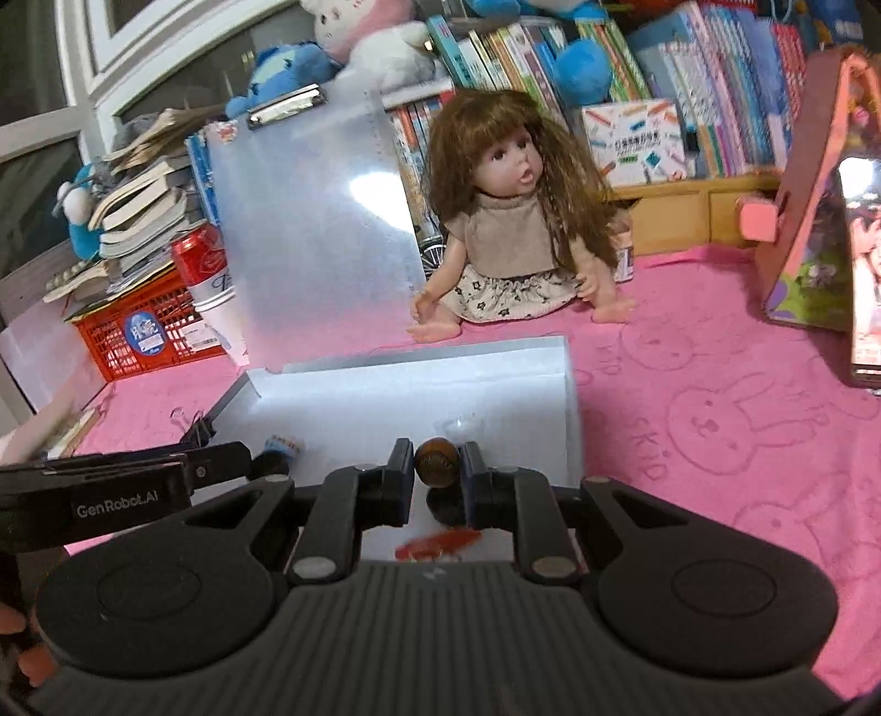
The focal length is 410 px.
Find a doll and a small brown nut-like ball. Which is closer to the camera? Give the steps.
Doll: pixel (515, 190), depth ≈ 34.3 cm
Small brown nut-like ball: pixel (435, 461), depth ≈ 13.8 cm
Compare the depths: 13.8 < 34.3
Closer to the camera: small brown nut-like ball
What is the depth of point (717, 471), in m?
0.188
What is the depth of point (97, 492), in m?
0.092
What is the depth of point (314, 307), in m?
0.443
